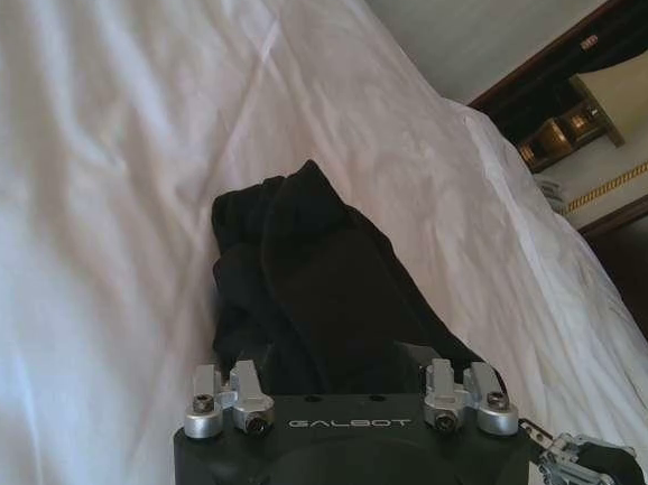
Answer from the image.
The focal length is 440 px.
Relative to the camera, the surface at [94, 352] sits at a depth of 217 millimetres.
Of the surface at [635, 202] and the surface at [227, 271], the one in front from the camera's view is the surface at [227, 271].
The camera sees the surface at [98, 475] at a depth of 192 millimetres.
